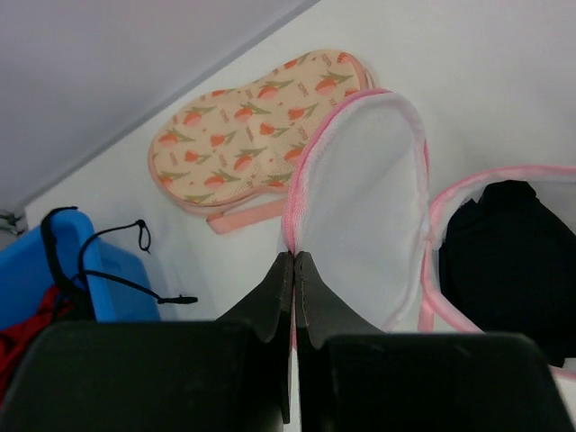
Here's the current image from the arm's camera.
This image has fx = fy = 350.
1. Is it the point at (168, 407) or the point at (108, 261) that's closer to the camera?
The nearer one is the point at (168, 407).
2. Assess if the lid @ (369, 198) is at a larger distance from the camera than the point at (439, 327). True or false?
false
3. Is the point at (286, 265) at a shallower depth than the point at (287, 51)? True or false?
true
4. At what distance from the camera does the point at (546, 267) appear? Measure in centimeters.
31.4 cm or so.
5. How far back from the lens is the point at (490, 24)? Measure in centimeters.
Depth: 43.3 cm.
